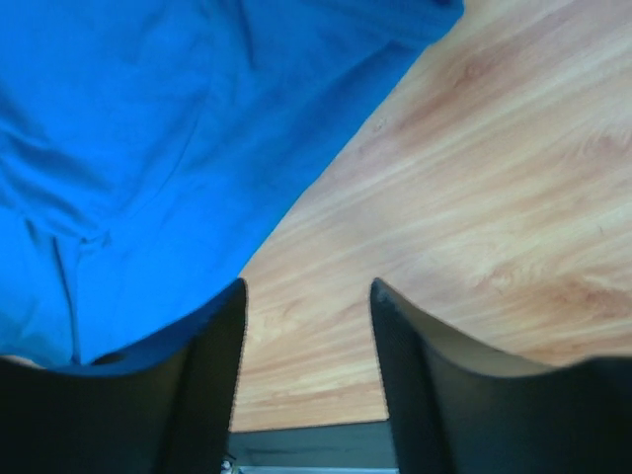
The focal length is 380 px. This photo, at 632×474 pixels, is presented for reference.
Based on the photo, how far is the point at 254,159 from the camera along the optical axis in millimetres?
184

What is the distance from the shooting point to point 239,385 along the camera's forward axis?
41.3 cm

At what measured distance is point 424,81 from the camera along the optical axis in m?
0.142

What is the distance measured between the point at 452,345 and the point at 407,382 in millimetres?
19

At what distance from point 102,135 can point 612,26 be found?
0.215m

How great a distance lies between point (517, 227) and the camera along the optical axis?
17.8 cm

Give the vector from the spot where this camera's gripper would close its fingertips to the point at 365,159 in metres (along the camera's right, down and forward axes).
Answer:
(0.025, -0.054, 0.023)

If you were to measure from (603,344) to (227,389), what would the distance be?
0.737ft

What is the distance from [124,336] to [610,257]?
1.315 ft

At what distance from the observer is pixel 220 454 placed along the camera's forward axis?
10.8cm

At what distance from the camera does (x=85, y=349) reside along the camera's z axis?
1.460 feet

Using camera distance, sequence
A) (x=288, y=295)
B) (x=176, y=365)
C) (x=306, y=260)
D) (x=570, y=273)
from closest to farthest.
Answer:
(x=176, y=365) < (x=570, y=273) < (x=306, y=260) < (x=288, y=295)

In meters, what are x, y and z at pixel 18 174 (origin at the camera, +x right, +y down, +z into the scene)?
(-0.180, -0.037, 0.232)

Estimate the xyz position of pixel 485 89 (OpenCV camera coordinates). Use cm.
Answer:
(6.3, -5.3, 13.8)

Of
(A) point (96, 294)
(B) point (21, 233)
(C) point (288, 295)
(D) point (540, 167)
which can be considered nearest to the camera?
(D) point (540, 167)

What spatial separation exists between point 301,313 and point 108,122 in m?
0.172

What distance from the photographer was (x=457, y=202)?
17.6cm

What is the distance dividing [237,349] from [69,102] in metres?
0.149

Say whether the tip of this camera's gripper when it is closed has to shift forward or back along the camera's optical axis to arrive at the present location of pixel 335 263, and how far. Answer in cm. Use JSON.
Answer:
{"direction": "forward", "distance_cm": 7.9}

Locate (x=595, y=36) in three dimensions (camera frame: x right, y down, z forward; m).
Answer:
(0.089, -0.063, 0.119)

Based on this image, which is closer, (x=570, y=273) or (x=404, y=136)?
(x=404, y=136)

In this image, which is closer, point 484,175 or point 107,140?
point 484,175

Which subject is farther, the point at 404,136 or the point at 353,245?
the point at 353,245

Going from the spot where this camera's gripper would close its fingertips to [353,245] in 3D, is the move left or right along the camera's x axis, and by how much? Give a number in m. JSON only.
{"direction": "right", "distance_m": 0.024}

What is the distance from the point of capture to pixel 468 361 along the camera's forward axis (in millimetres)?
71

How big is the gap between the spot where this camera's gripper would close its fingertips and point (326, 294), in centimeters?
10.7

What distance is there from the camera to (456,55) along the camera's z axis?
0.133 meters
